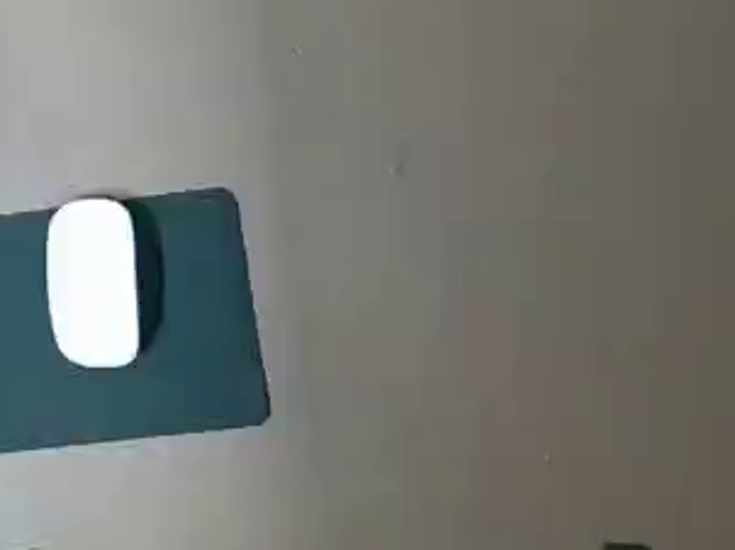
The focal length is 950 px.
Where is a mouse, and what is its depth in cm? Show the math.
Position in the image: (93, 281)
Edges: (88, 198), (96, 368)
Span in the image = sqrt((96 - 88)^2 + (368 - 198)^2) = 170 px
Real span ≈ 11.3 cm
Depth = focal length * real span / span in the image = 950 * 11.3 / 170 = 63.1 cm
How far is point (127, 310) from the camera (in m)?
0.61
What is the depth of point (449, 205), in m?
0.61
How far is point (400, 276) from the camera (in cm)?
61.7
